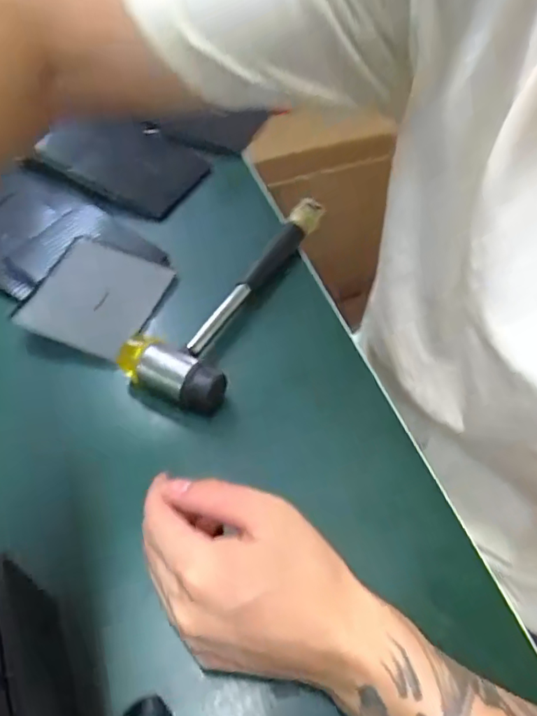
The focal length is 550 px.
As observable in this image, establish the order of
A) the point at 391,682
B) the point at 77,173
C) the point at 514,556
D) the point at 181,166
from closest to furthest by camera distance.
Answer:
1. the point at 391,682
2. the point at 514,556
3. the point at 77,173
4. the point at 181,166

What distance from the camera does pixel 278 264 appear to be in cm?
49.7

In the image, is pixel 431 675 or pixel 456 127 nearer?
pixel 431 675

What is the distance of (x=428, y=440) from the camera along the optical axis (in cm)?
50.7

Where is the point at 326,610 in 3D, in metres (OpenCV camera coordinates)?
(0.027, 0.119, 0.260)

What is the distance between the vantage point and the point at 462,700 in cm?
24.5

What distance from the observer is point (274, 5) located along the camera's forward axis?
0.267m

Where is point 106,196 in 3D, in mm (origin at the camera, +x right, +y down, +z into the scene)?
(-162, -162, 552)

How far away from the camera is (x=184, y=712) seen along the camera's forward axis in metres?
0.292

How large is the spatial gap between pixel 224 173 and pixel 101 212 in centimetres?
13.0

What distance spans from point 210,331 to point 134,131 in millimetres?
208

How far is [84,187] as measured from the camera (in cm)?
54.5

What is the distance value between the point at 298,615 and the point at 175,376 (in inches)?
7.42

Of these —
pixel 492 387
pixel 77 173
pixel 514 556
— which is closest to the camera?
pixel 492 387

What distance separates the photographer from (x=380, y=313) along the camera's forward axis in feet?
1.441

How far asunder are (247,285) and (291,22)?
222 mm

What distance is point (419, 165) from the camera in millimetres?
321

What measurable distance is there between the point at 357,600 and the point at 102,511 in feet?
1.025

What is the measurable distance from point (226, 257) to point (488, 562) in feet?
1.191

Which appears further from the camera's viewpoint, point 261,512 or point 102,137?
point 102,137

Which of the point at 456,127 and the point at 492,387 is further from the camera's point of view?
the point at 492,387

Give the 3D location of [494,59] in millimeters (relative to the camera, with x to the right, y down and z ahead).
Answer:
(106, -140, 258)

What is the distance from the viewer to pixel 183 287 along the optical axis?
20.02 inches
